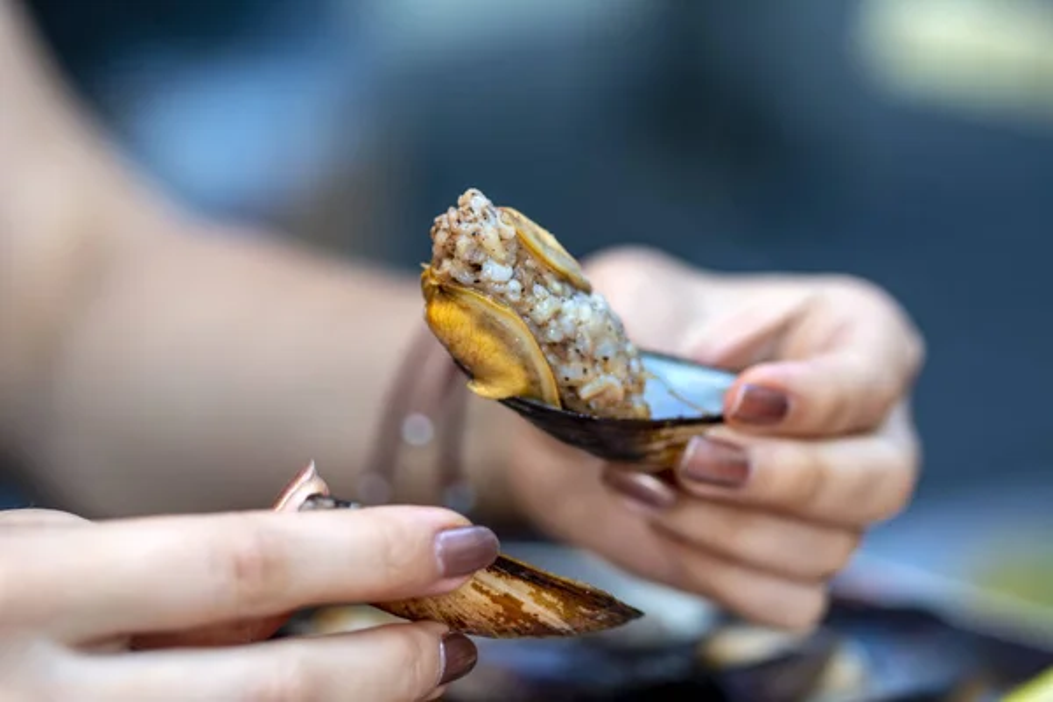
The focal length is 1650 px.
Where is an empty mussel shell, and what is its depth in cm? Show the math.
Pixel: (490, 590)
Edge pixels: (276, 506), (637, 618)
Apparent span = √((637 - 276)² + (618 - 506)²) = 378 px
Actual span ≈ 6.3 cm
Distance = focal length × actual span / apparent span = 1650 × 6.3 / 378 = 27.5 cm
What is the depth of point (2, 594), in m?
0.232
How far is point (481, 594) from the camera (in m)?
0.269
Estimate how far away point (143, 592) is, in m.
0.238
